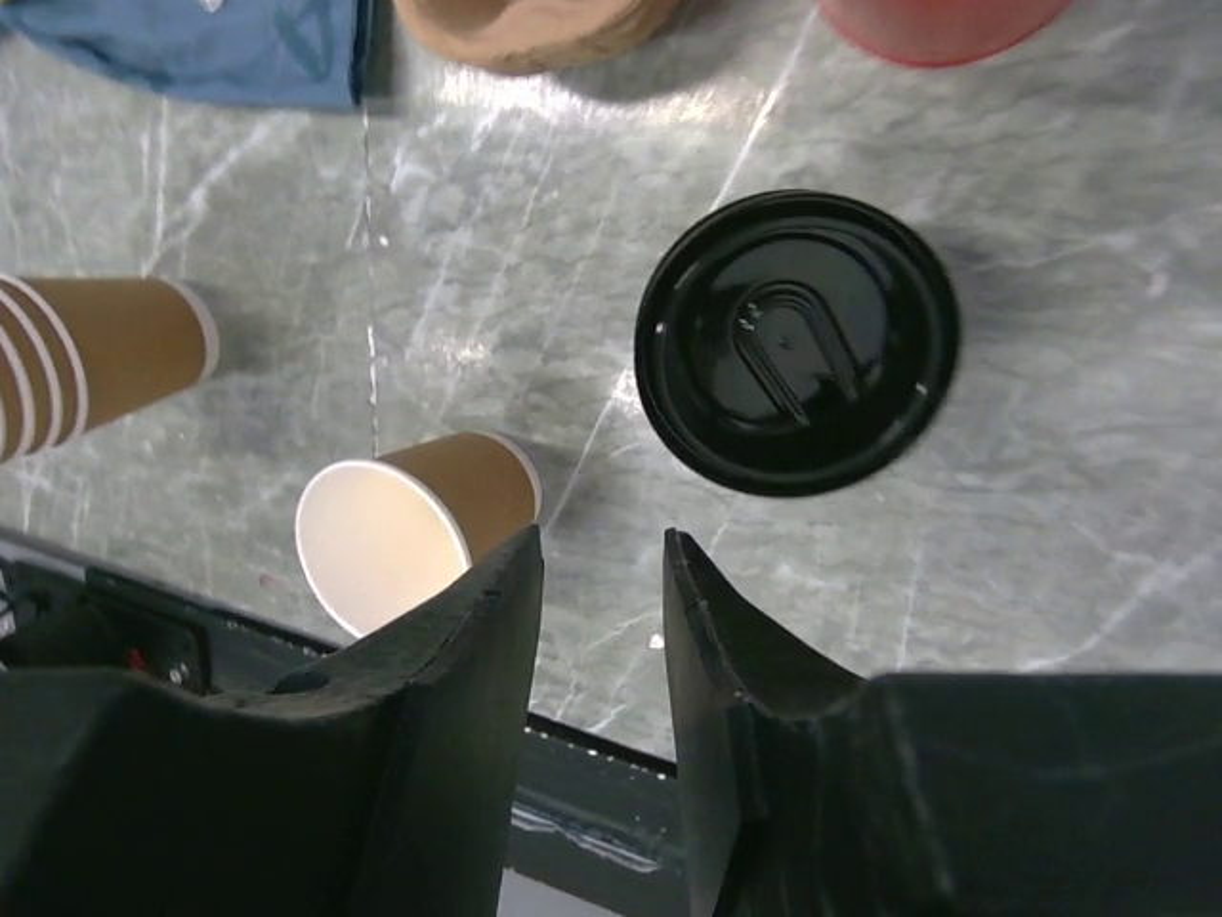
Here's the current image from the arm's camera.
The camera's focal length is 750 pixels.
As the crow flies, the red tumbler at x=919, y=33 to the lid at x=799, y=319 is 0.124 m.
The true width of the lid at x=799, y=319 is 0.090 m.
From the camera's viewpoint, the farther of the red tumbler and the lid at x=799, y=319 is the red tumbler.
